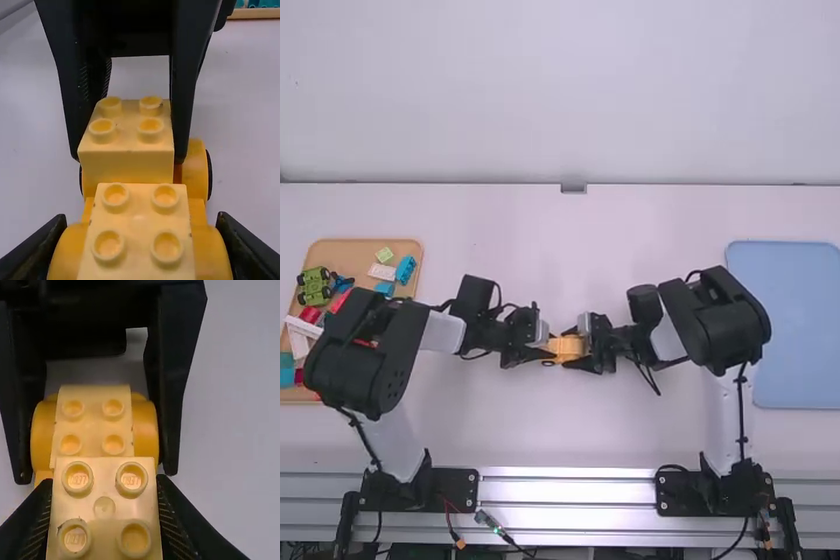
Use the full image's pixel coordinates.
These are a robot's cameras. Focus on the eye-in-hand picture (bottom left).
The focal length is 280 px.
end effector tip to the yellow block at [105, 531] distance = 0.5 in
